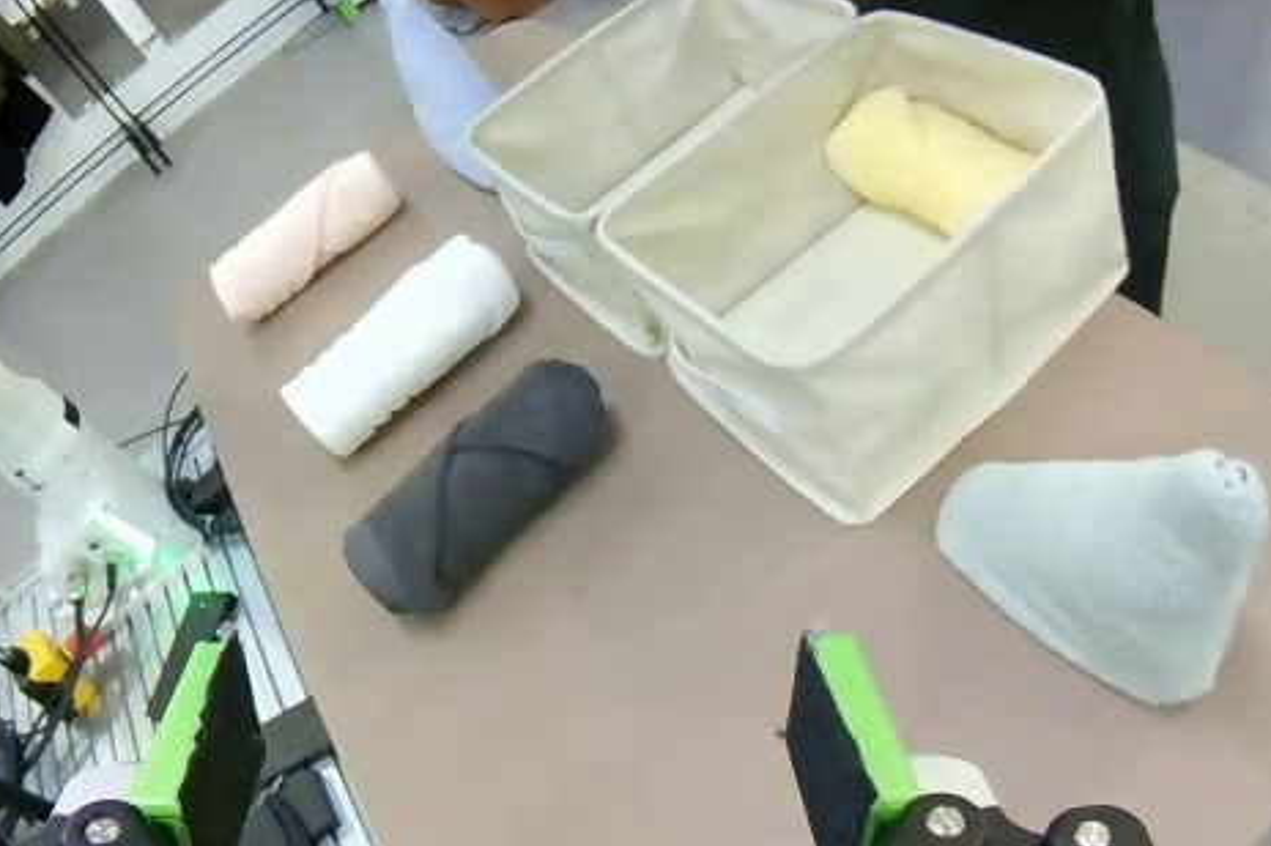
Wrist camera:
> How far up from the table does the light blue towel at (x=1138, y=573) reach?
roughly 20.1 centimeters
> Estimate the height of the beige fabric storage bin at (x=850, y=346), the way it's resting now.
roughly 14.6 centimeters
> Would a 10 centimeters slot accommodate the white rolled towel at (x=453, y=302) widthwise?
yep
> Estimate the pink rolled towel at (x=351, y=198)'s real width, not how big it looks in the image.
roughly 7.7 centimeters
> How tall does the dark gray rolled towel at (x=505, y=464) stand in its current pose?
roughly 7.6 centimeters
